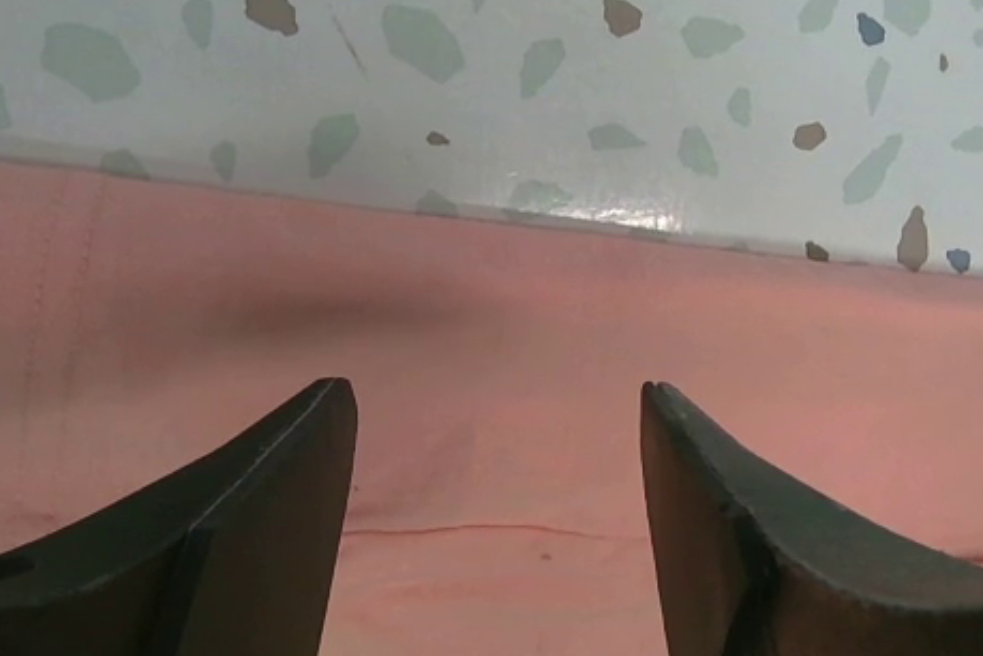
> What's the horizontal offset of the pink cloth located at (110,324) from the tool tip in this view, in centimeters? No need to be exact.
left by 8 centimetres
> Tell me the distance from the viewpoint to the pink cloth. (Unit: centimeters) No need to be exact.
17 centimetres
